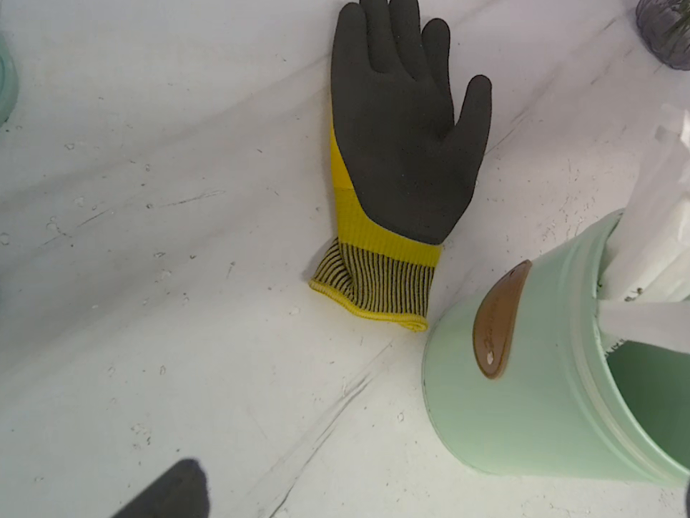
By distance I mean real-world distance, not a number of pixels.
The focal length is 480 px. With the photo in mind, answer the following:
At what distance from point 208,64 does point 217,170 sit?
7.0cm

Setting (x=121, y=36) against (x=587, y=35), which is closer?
(x=121, y=36)

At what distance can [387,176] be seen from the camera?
0.31m

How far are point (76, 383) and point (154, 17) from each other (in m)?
0.20

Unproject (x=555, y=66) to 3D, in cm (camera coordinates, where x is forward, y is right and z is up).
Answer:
(41.0, 19.7, 17.0)

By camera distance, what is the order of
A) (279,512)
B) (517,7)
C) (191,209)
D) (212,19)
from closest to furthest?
(279,512), (191,209), (212,19), (517,7)

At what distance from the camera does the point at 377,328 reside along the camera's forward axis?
30.0cm

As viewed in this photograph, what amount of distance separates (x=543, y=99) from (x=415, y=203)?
0.18 m

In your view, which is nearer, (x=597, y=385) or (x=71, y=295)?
(x=597, y=385)

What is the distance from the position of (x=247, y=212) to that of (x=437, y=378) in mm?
144

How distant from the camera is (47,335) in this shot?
0.866ft

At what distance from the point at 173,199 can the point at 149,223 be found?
1.7 cm

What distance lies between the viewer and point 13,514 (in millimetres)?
244

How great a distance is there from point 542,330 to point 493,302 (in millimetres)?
47

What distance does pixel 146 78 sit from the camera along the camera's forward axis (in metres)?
0.31

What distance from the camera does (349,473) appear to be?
10.80 inches

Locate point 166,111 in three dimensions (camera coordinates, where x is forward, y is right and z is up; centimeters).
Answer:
(30.8, -10.0, 8.3)

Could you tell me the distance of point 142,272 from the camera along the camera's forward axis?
280mm

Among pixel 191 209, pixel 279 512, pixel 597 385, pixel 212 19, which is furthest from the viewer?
pixel 212 19

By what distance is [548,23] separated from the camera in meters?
0.42

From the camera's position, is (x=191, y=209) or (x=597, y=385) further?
(x=191, y=209)

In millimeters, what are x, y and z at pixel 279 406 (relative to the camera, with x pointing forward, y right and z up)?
(277, -30, -71)

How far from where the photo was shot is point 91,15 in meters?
0.31
